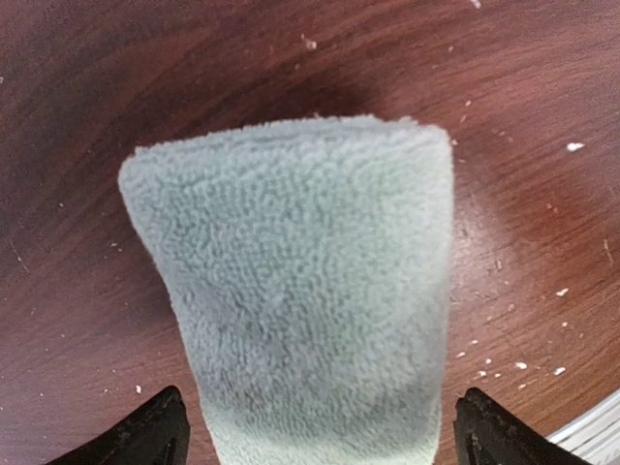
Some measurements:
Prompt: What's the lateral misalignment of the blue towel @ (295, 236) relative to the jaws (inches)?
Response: Left 0.2 in.

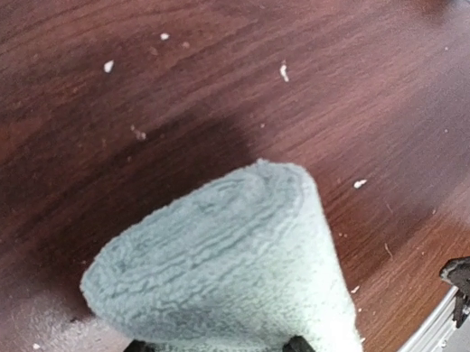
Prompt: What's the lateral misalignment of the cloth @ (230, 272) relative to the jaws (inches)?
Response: Right 0.1 in.

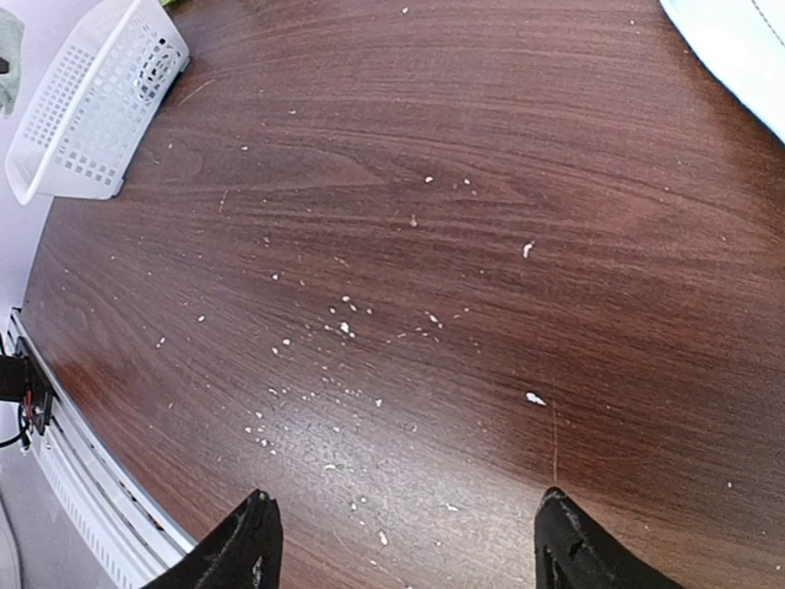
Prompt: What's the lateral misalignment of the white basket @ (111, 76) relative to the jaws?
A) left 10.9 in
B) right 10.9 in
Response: A

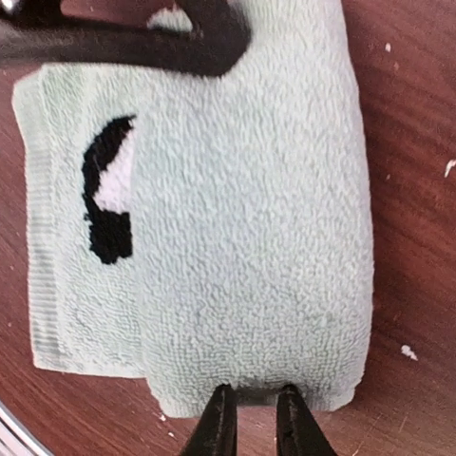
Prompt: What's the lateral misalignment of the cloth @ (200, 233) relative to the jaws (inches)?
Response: Left 0.6 in.

